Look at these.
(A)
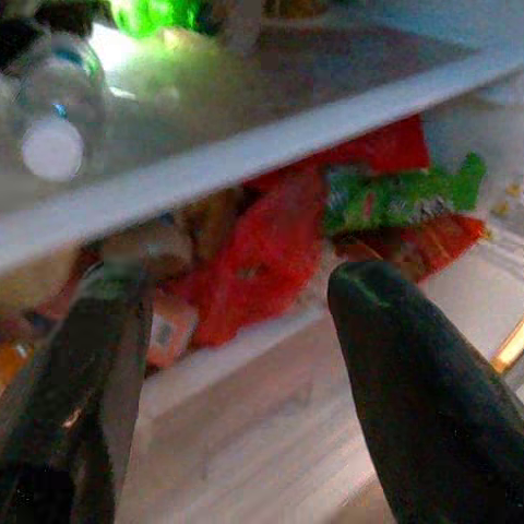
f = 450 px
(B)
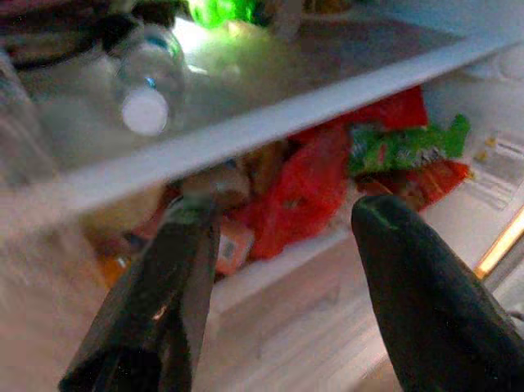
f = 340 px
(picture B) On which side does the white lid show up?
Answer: left
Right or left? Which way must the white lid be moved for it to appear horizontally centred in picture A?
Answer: right
